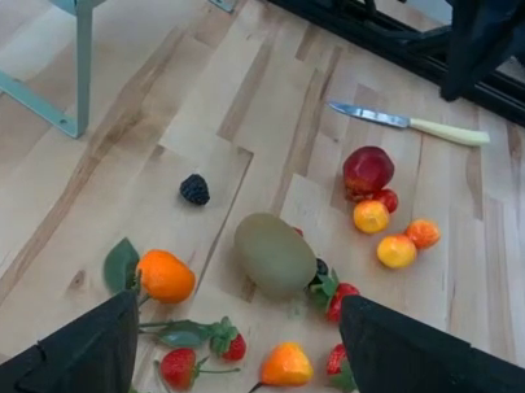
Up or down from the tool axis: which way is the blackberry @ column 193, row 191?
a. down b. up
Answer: a
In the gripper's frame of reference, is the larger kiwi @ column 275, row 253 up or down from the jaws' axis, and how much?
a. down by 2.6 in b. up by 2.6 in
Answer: a
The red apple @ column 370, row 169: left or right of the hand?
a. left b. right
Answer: b
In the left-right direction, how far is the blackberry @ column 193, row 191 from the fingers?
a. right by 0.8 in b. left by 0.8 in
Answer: b
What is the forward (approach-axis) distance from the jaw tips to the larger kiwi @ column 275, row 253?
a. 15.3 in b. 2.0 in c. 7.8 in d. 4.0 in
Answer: c
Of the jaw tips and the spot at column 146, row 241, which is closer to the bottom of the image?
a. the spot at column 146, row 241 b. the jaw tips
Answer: b
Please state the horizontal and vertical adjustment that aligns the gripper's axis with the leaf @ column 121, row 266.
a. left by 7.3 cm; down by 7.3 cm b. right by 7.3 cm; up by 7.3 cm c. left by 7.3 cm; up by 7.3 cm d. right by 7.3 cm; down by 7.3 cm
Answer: a
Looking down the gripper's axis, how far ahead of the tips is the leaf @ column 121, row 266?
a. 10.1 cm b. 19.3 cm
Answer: b
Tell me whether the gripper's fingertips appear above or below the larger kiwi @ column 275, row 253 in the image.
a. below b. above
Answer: a
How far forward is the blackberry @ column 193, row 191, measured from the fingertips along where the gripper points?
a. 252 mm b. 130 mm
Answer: a
